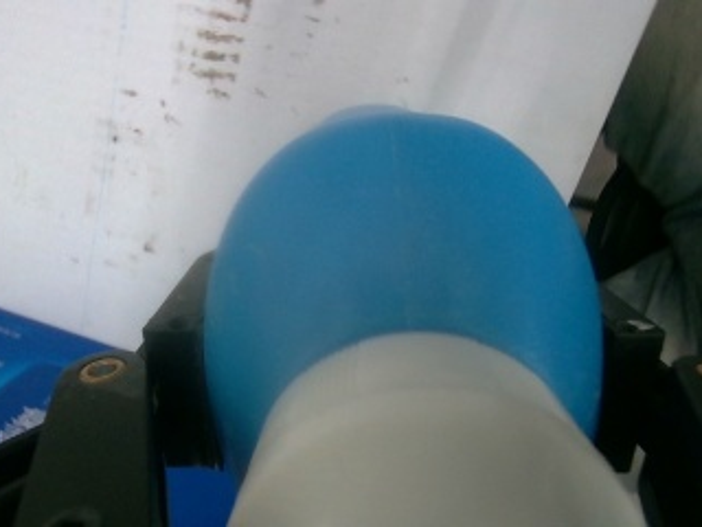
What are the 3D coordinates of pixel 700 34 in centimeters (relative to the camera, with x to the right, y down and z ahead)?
(26.3, -17.3, 36.7)

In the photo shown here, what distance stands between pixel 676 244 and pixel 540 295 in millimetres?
489

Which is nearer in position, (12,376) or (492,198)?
(492,198)

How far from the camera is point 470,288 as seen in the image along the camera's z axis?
71mm

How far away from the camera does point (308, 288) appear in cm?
7.2

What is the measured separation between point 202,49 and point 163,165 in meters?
0.08

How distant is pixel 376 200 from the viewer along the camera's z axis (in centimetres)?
7.6

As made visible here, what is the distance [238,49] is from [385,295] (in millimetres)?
271

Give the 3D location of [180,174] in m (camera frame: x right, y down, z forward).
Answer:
(-0.114, -0.059, 0.314)

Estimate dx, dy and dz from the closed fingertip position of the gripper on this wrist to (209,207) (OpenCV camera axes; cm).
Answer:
(-10.1, -4.5, 20.4)

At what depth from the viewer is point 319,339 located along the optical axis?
0.228 feet

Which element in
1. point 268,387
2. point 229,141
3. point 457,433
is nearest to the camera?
point 457,433

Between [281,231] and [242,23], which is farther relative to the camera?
[242,23]

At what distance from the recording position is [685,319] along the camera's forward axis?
44.4 centimetres

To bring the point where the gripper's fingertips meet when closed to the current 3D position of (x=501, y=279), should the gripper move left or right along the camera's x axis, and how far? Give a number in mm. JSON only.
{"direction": "right", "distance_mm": 17}

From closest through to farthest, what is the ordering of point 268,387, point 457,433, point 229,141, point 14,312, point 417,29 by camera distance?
point 457,433
point 268,387
point 417,29
point 229,141
point 14,312

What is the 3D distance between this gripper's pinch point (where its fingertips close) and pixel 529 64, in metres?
0.23

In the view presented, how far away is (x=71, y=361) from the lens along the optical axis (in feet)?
1.03

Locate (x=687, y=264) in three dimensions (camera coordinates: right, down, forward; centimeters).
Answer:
(31.5, 0.1, 45.6)

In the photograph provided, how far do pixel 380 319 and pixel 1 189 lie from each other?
1.197 ft

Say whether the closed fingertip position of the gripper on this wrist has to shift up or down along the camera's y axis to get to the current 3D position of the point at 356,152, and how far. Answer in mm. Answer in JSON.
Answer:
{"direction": "up", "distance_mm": 26}

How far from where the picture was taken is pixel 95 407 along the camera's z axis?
2.50 inches

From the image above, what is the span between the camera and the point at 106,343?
0.35 meters

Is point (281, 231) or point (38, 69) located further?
point (38, 69)

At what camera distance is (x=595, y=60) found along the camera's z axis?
0.922 feet

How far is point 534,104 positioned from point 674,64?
0.18 meters

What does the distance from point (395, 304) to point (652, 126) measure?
0.46m
